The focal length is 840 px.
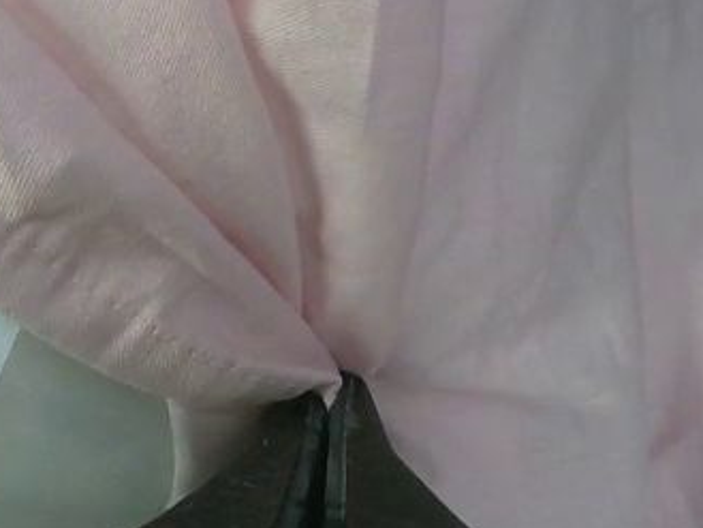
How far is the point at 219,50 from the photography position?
100 millimetres

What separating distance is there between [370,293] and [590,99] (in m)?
0.064

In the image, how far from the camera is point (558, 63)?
15.1 cm

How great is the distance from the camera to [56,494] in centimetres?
11.1

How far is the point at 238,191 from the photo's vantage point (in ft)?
0.352

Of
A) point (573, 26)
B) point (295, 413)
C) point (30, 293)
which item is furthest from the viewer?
point (573, 26)

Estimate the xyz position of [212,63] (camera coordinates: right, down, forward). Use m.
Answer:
(-0.016, -0.024, 0.100)

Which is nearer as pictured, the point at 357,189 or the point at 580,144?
the point at 357,189

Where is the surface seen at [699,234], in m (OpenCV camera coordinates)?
(0.070, -0.006, 0.167)

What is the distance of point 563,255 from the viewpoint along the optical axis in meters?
0.153

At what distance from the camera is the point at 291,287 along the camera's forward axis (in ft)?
0.386

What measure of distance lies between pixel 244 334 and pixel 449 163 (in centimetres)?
4.8

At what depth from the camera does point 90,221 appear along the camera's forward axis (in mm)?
98

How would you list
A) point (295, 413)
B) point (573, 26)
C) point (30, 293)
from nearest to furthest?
point (30, 293)
point (295, 413)
point (573, 26)

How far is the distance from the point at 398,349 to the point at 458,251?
0.77 inches

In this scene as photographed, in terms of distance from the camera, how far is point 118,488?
115mm

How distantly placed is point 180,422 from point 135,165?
0.036 metres

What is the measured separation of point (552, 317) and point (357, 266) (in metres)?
0.050

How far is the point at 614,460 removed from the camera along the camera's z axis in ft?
0.511

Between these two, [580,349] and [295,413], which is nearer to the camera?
[295,413]

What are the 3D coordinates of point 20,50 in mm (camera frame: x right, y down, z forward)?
(-36, -23, 92)

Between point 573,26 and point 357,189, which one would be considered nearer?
point 357,189
